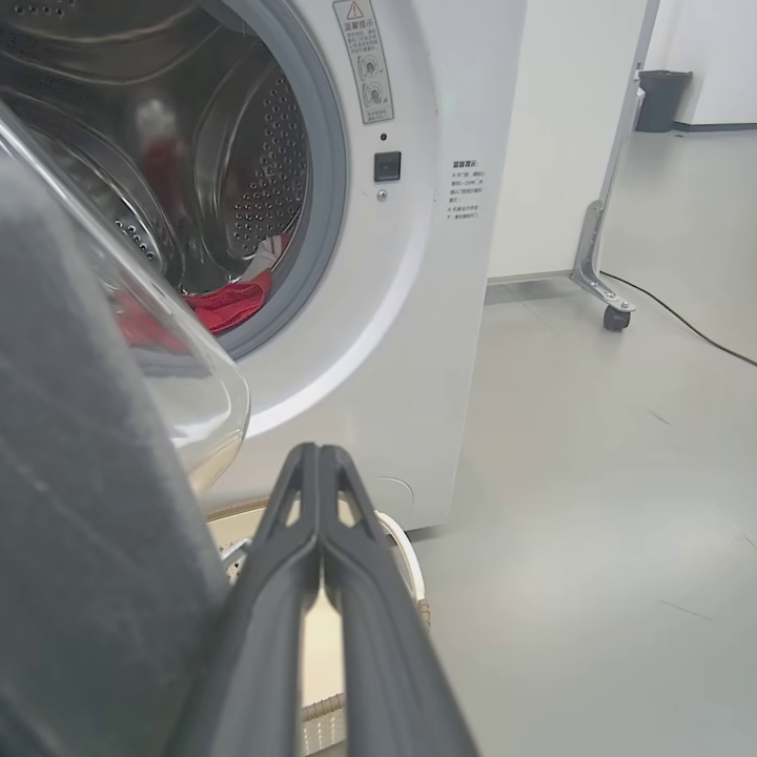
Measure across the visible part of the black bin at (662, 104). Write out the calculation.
Physical size ≈ 24.2 cm
Edges: (660, 131), (666, 71)
Apparent size = √((666 - 660)² + (131 - 71)²) = 60 px
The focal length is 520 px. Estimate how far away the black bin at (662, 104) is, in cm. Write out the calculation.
Distance = focal length · physical size / apparent size = 520 · 24.2 / 60 = 209.7 cm
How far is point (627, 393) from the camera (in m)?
0.944
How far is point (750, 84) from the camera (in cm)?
213.5
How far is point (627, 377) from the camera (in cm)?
98.1
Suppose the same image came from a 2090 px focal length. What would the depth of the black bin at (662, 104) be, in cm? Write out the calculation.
Distance = focal length · physical size / apparent size = 2090 · 24.2 / 60 = 843.0 cm
